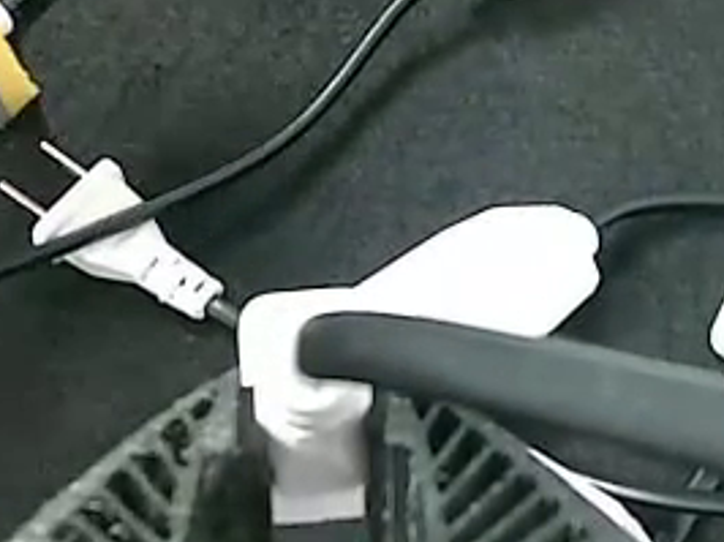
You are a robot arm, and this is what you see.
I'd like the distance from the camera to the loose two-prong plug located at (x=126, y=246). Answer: around 0.260 m
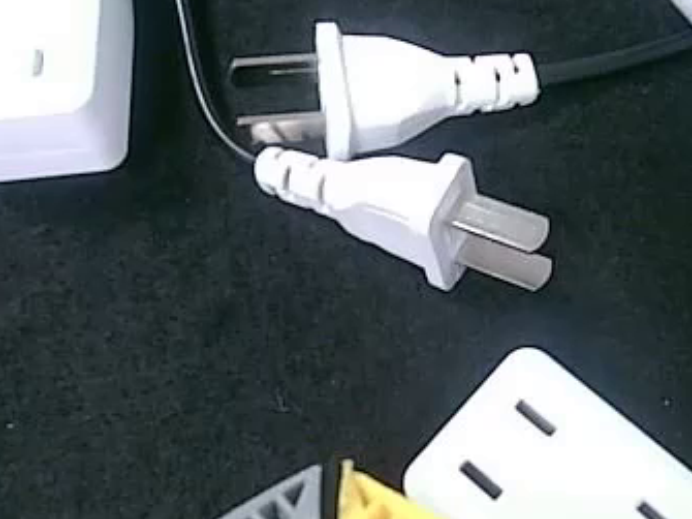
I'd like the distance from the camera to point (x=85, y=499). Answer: around 0.155 m
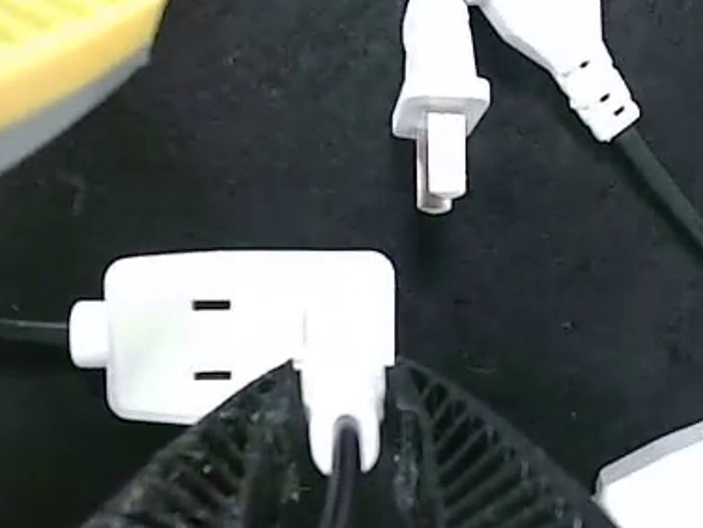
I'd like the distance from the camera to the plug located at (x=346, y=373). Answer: around 0.129 m
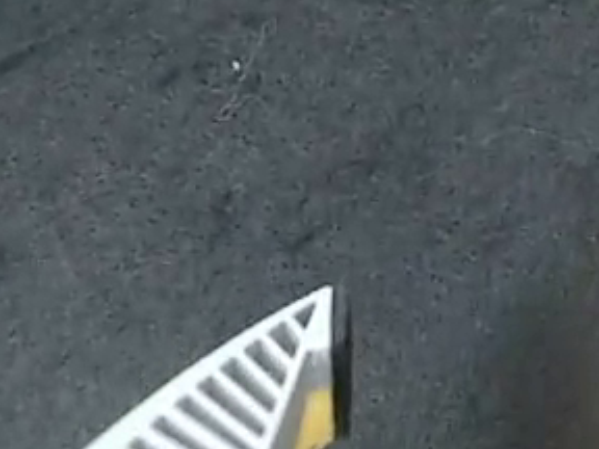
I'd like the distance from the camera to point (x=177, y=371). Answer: around 0.178 m
